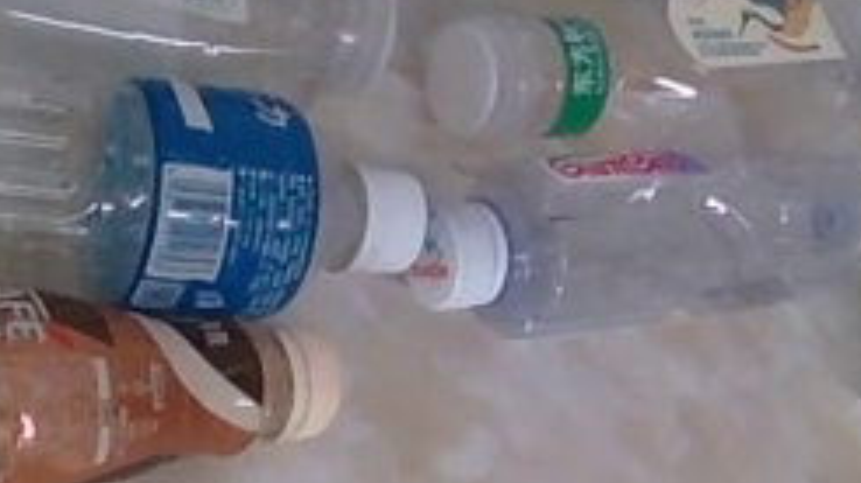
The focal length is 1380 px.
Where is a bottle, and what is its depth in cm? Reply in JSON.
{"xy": [565, 243], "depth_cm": 41.2}
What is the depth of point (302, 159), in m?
0.364
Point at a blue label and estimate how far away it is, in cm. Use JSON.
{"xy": [236, 155], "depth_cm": 35.4}
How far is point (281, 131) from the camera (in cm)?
36.4
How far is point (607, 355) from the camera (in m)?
0.469
